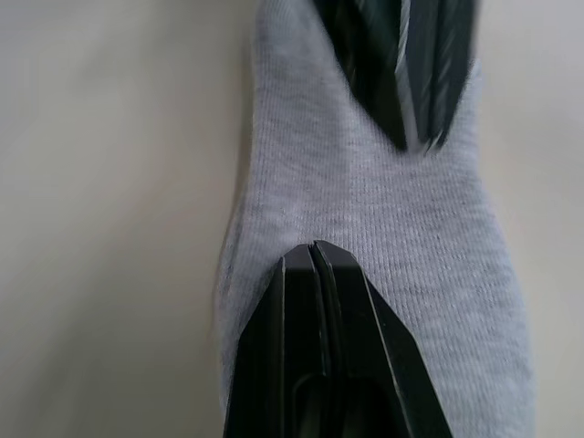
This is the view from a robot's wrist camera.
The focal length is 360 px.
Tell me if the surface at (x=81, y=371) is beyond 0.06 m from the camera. yes
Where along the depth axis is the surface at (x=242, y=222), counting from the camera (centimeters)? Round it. 10 cm
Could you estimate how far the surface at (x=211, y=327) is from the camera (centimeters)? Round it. 9 cm
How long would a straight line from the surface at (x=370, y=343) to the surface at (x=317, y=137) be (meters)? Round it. 0.07 m
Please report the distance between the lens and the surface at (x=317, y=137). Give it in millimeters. 109 mm
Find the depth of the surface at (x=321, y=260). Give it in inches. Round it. 3 in
